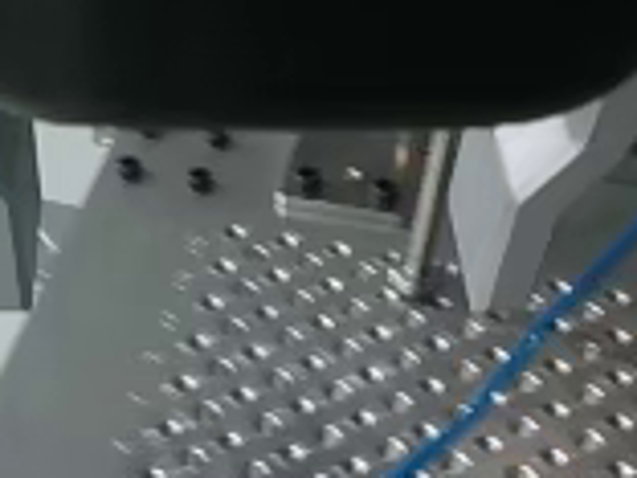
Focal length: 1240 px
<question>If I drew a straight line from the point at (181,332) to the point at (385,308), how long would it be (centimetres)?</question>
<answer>7.4 cm</answer>
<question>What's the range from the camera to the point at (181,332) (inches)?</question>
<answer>17.1 in</answer>
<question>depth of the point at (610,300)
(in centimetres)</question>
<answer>46.8 cm</answer>
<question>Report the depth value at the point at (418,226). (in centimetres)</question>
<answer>44.4 cm</answer>
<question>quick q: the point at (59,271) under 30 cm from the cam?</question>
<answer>no</answer>
